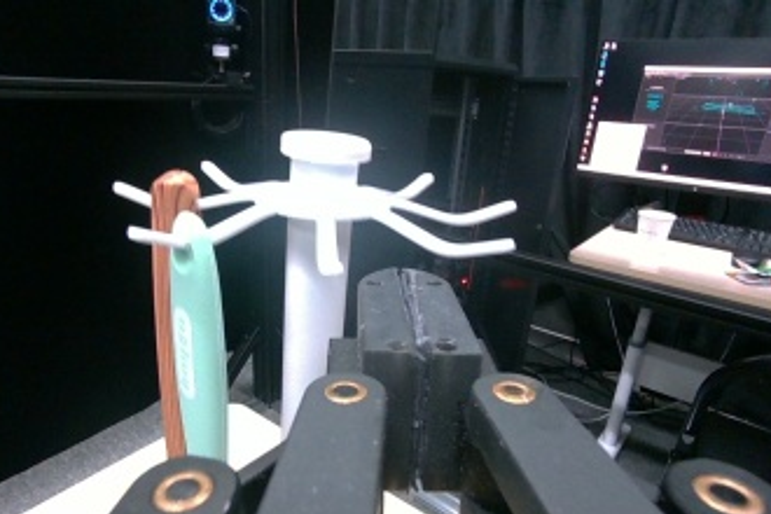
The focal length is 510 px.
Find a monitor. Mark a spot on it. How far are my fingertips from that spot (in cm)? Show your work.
Where the fingertips would meet: pixel (396, 309), depth ≈ 11.2 cm
Monitor: pixel (720, 120), depth ≈ 124.9 cm
Ahead = object depth - fingertip depth = 124.9 - 11.2 = 113.7 cm
Right of the fingertips ≈ 89.4 cm
Down from the fingertips ≈ -40.2 cm
Straight-line distance = sqrt(ahead^2 + right^2 + down^2) = sqrt(113.7^2 + 89.4^2 + (-40.2)^2) = 150.1 cm
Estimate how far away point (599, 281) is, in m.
0.98
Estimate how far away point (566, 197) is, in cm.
175.0
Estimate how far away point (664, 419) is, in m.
1.80
